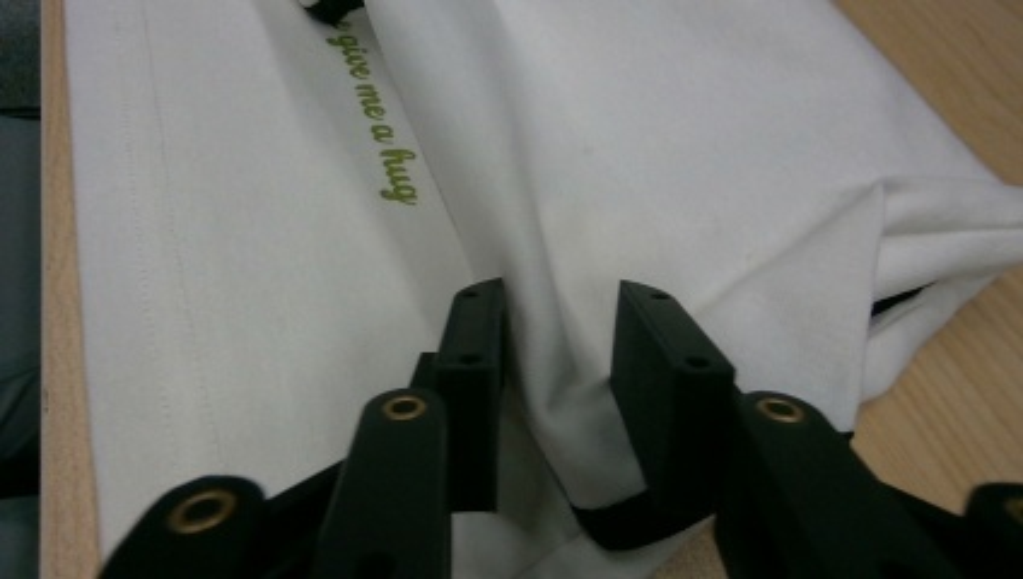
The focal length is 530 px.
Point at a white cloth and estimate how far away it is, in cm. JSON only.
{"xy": [691, 148], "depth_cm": 14.4}
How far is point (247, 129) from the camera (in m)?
0.135
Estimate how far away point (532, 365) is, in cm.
9.4
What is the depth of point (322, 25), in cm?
16.1
